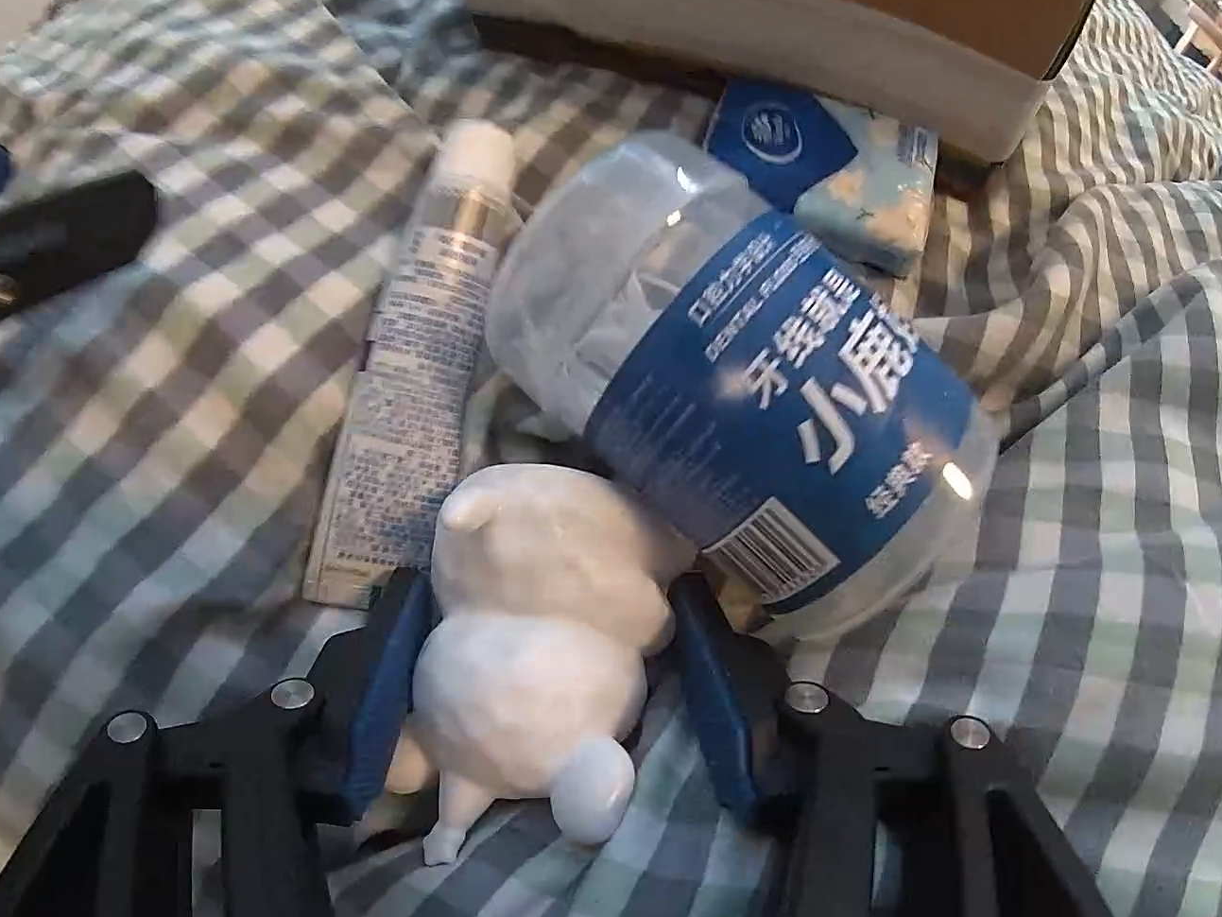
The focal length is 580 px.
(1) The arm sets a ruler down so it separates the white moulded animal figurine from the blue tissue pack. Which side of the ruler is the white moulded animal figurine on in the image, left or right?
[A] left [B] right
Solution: A
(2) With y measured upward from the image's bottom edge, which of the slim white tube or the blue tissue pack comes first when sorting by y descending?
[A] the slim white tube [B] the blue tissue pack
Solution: B
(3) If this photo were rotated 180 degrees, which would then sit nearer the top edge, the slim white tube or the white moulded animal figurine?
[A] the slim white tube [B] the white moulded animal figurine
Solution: B
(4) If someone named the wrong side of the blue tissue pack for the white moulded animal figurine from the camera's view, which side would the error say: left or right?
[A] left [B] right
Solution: B
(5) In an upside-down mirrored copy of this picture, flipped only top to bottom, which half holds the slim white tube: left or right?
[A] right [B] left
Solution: B
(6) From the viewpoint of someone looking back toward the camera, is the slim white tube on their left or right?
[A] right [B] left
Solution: A
